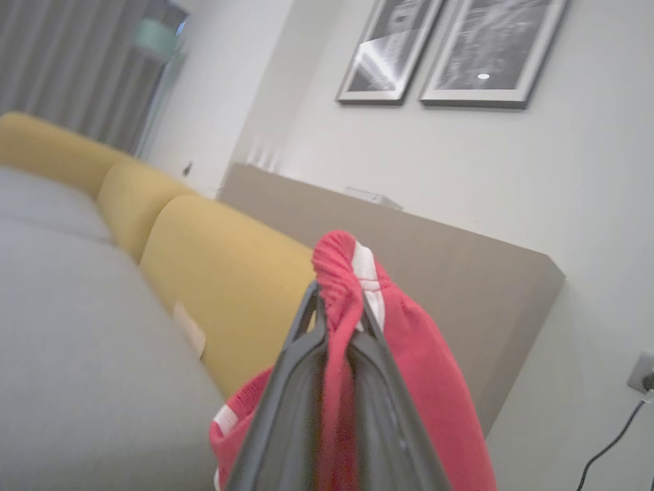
What's the camera depth reading for the beige panel near (441, 273)?
Its depth is about 32.3 inches.
Give me the range from the camera to pixel (499, 146).
Maybe 43.2 inches.
What's the depth to pixel (623, 275)?
30.9 inches.
Could you check if pixel (305, 201) is closer to the camera than 25 inches?
No.
I wonder if pixel (490, 66) is further away from the camera than pixel (137, 331).
Yes.
What depth does the camera see pixel (36, 178) at?
Somewhere near 74.9 inches.
Not the pixel distance, the real one: how far is the beige panel near (441, 273) from pixel (305, 201)?
approx 24.6 inches
